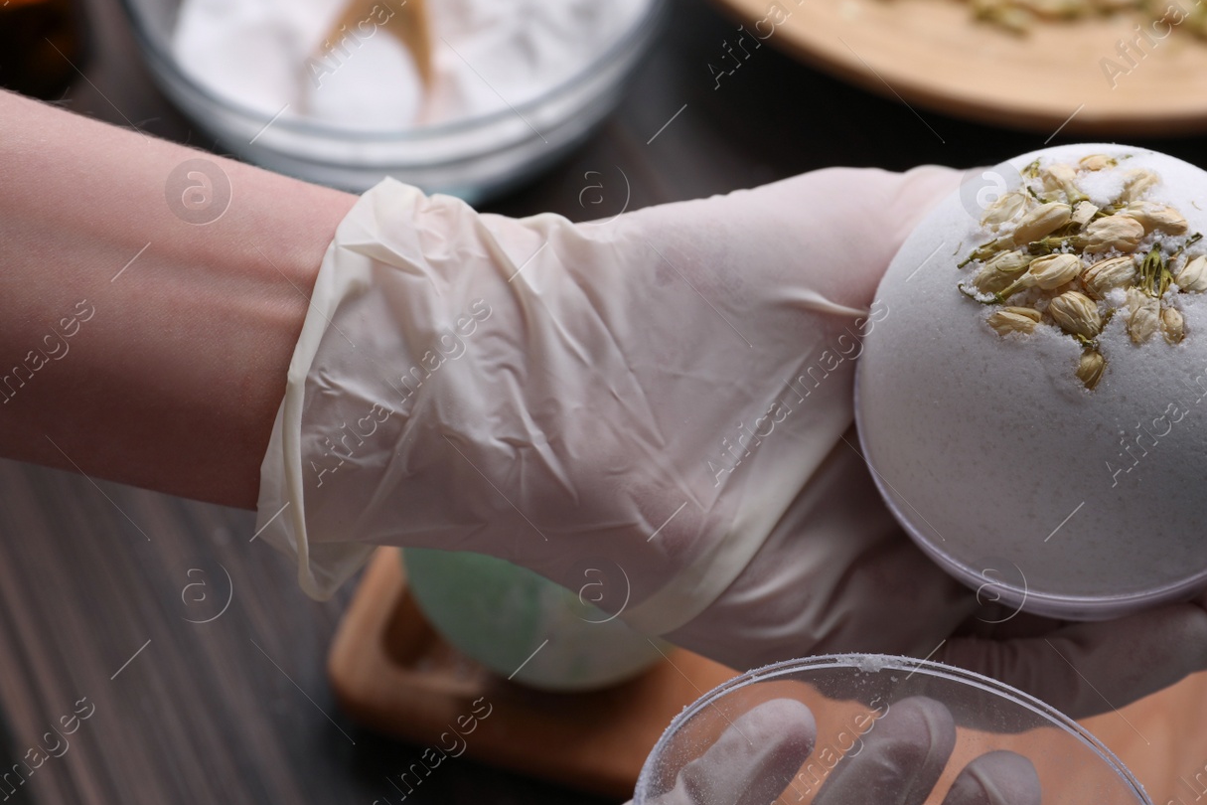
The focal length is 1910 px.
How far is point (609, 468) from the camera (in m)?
0.37
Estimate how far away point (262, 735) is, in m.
0.43
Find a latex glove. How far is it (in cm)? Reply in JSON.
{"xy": [687, 438], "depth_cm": 38.1}
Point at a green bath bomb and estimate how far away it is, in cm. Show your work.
Pixel: (524, 623)
Edge pixels: (405, 571), (641, 671)
Apparent size = sqrt((641 - 405)**2 + (671 - 571)**2) = 256 px
True size ~ 5.5 cm
Distance = focal length * true size / apparent size = 1910 * 5.5 / 256 = 41.0 cm
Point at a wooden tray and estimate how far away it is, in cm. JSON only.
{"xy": [640, 714], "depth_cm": 42.8}
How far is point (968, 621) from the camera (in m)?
0.40
